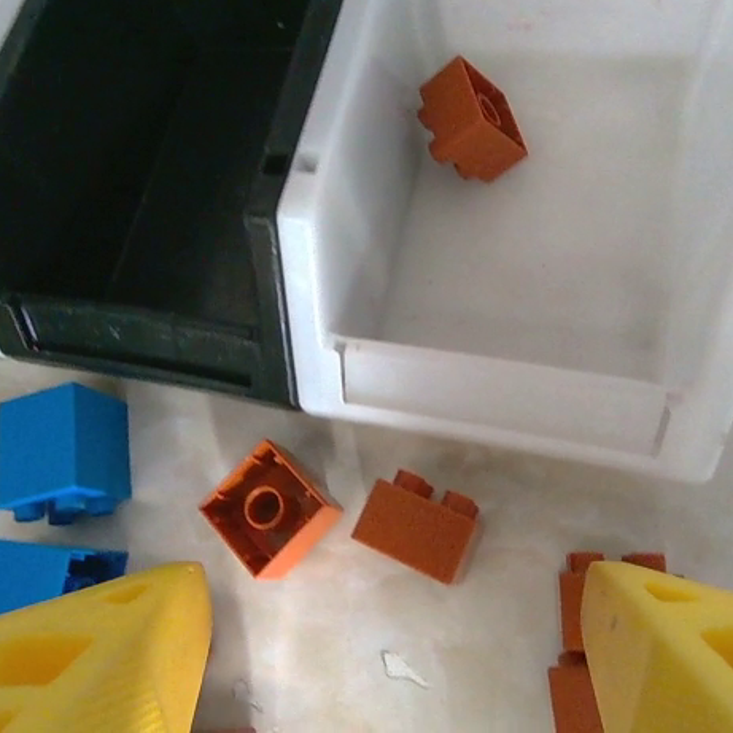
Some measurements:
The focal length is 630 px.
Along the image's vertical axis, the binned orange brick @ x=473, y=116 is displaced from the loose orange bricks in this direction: up.
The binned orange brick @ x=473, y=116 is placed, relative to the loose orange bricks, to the right in this shot.
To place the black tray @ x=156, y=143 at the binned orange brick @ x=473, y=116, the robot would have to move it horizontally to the right in the image.
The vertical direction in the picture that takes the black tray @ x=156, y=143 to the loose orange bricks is down.
